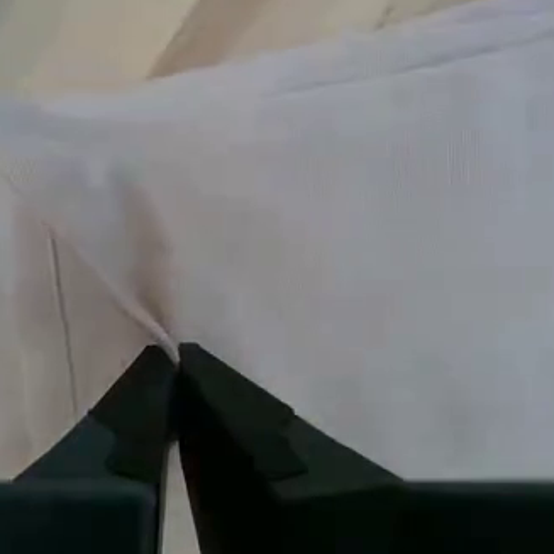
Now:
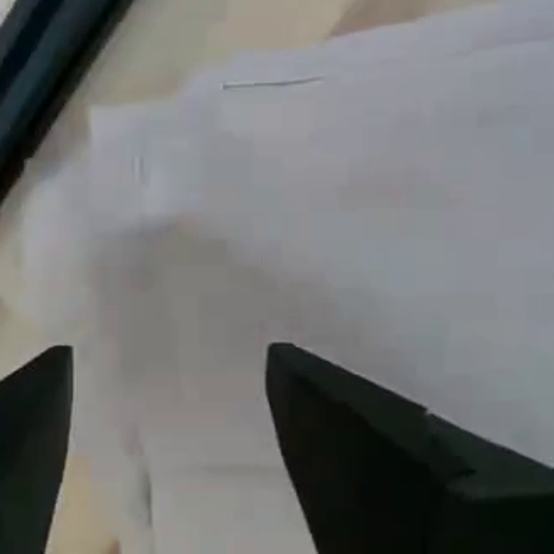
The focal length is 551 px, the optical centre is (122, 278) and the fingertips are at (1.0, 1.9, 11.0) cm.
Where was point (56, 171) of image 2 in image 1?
out of view
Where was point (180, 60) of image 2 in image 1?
[17, 82]
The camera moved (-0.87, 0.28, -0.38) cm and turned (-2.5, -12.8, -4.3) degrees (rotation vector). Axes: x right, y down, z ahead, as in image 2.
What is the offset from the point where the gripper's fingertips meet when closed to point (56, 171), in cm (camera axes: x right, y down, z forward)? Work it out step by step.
In image 1: out of view, so can't triangulate
Estimated depth ≈ 17.0 cm
Right of the camera = (x - centre x) · depth / focal length = (56 - 122) · 17.0 / 551 = -2.0 cm
Down from the camera = (y - centre y) · depth / focal length = (171 - 278) · 17.0 / 551 = -3.3 cm
From the fingertips = (right, down, depth) - fingertips = (-2.0, -3.3, 17.0) - (1.0, 1.9, 11.0) = (-3.0, -5.2, 6.0) cm
Would the fingertips close on that exact spot? no
